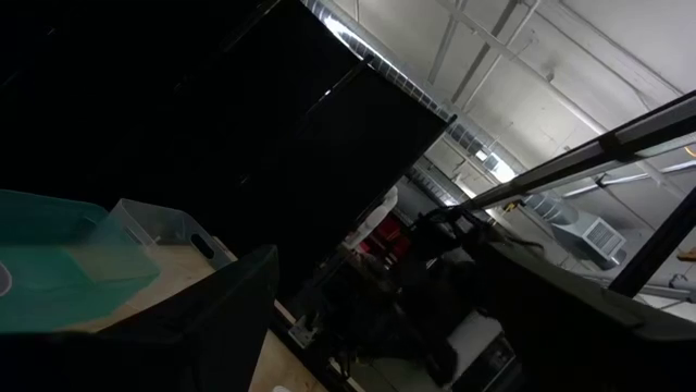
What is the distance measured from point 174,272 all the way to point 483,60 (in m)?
3.114

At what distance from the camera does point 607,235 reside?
3321 millimetres

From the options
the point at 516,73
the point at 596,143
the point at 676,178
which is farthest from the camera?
the point at 516,73

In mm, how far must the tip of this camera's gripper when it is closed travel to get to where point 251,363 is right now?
47

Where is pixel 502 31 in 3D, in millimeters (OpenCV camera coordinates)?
(1163, -1283, 2663)

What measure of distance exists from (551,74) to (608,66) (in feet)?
1.441

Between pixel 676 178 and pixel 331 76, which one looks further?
pixel 676 178

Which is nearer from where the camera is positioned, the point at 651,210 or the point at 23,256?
the point at 23,256

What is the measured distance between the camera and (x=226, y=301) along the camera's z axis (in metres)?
0.069

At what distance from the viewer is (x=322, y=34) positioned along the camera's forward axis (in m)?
1.840

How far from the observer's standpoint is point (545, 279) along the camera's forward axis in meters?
0.079

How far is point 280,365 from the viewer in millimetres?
617

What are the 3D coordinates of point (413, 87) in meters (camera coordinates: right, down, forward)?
(0.668, -1.178, 3.710)

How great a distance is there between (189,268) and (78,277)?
0.246 metres

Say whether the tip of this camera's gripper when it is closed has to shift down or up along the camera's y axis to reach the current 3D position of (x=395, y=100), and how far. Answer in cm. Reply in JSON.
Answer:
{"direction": "up", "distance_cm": 49.4}

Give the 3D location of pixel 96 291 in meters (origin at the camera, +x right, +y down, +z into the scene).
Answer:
(-0.274, 0.099, 0.375)

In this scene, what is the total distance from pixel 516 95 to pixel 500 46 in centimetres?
62.5

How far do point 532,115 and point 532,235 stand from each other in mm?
1958

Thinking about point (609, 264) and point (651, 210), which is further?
point (609, 264)

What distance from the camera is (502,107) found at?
3.301 meters

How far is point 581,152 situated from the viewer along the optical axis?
2028 millimetres

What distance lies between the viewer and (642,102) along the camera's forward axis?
2250 mm

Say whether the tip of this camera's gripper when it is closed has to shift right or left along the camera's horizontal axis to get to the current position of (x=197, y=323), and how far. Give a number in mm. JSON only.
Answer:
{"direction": "left", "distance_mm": 36}

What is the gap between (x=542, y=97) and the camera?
9.281ft

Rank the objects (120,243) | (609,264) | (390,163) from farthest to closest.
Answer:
1. (609,264)
2. (390,163)
3. (120,243)

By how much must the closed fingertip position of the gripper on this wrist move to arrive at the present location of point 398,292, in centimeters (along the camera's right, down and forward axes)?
(5.8, 11.3, 39.1)

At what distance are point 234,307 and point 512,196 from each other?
3411 millimetres
